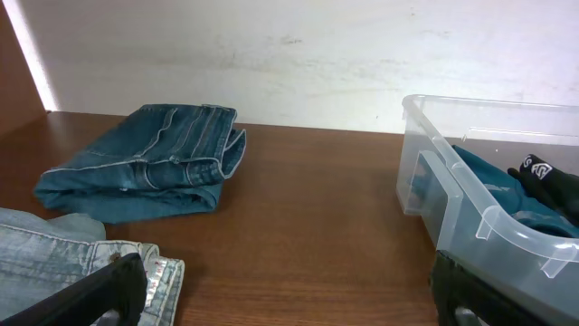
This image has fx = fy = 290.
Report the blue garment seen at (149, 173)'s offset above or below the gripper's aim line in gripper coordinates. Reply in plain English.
The TCP, moving up or down in the end effector's frame to center on the blue garment seen at (149, 173), needs to go 9.1 cm down.

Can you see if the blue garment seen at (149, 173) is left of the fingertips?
Yes.

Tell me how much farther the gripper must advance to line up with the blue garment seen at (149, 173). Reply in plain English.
Depth-wise, along the approach, the blue garment seen at (149, 173) lies in front of the fingers by 23.5 cm.

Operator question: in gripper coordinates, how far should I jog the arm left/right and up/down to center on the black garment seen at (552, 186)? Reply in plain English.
The sideways and vertical offset from the gripper's axis to the black garment seen at (552, 186) is 29.4 cm right and 9.4 cm down.

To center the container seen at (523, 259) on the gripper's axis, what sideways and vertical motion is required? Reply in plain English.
The in-plane displacement from the gripper axis to the container seen at (523, 259) amounts to 14.2 cm right and 5.8 cm down.

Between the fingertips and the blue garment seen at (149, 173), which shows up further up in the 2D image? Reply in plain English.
The blue garment seen at (149, 173) is further up in the 2D image.

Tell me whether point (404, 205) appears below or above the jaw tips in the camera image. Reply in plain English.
In the camera image, point (404, 205) is above the jaw tips.

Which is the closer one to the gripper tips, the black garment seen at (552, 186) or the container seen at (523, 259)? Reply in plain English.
Of the black garment seen at (552, 186) and the container, the one closer to the gripper's fingertips is the container.

